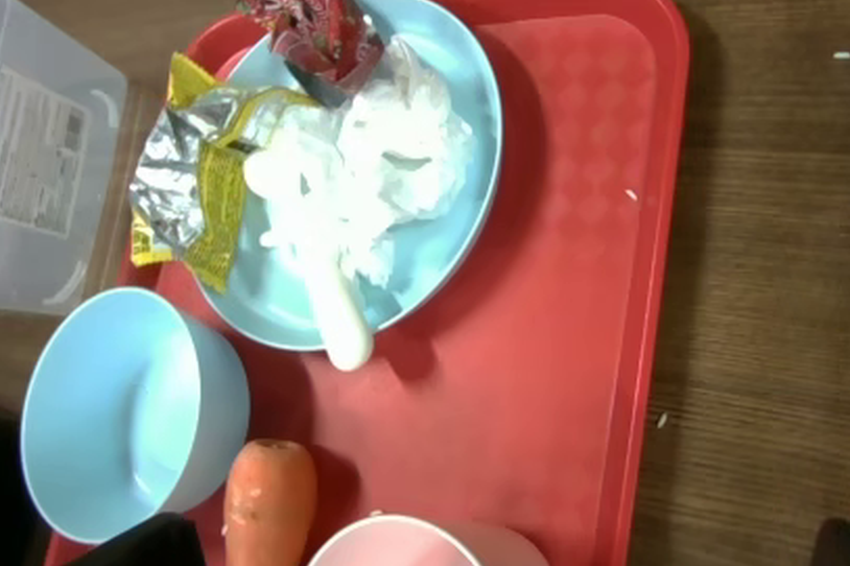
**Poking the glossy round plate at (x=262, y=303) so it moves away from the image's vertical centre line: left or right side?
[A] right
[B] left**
A

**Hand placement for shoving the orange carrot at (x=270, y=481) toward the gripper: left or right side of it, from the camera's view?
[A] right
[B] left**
B

